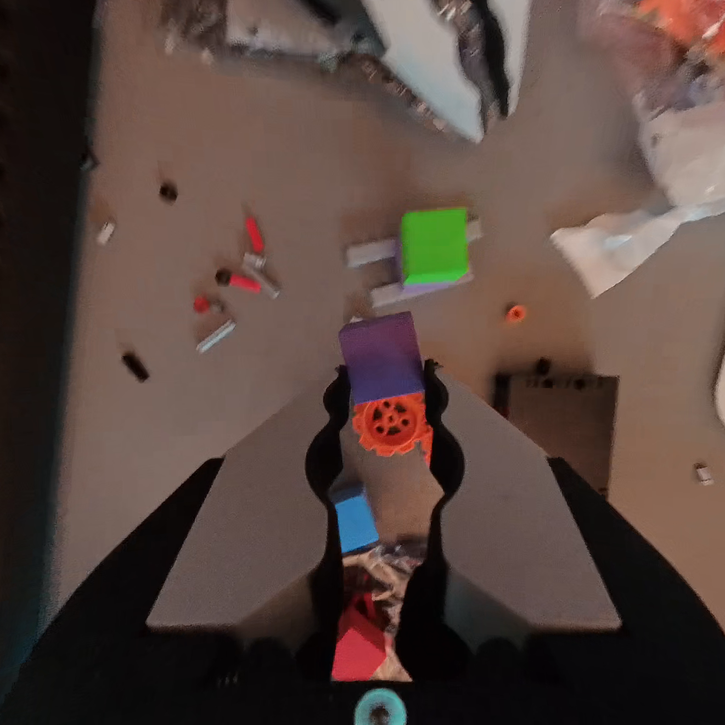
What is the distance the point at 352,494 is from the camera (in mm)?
229

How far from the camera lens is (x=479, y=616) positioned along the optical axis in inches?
2.50

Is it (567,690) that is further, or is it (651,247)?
(651,247)

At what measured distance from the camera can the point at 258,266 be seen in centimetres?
24.2

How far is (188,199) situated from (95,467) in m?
0.154

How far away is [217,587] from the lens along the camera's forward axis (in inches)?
2.56

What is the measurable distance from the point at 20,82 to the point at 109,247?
73mm

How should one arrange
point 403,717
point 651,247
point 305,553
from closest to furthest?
point 403,717, point 305,553, point 651,247

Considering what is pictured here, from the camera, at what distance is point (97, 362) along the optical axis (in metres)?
0.248

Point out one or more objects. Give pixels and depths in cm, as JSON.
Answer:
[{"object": "blue cube", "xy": [354, 518], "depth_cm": 22.1}, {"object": "green cube", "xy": [433, 247], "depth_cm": 18.6}, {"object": "purple cube", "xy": [379, 358], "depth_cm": 14.5}]

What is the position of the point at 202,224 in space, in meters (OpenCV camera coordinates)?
(-0.082, -0.070, 0.245)

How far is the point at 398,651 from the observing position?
24.0cm

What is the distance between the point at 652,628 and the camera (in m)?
0.057

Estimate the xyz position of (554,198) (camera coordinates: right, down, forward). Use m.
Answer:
(0.102, -0.085, 0.239)

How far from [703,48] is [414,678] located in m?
0.353

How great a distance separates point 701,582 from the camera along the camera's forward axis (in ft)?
0.785

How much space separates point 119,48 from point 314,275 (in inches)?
5.58

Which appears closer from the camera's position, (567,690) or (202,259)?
(567,690)
